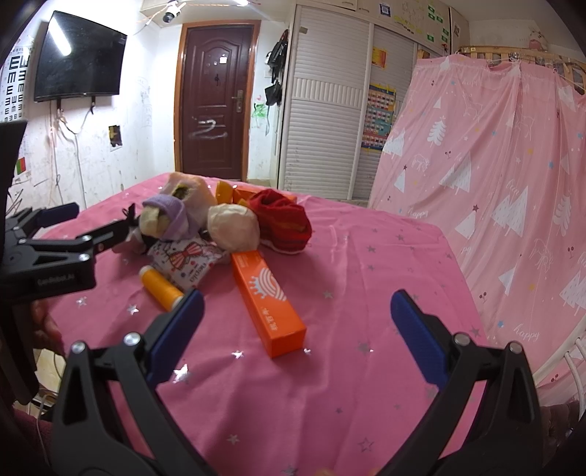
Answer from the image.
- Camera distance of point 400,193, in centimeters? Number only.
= 137.3
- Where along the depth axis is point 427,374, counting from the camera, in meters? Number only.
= 0.064
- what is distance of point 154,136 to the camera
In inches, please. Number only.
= 82.3
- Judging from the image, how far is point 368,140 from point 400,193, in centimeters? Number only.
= 92.2
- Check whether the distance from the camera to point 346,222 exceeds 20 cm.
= Yes.
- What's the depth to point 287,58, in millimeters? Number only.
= 1503
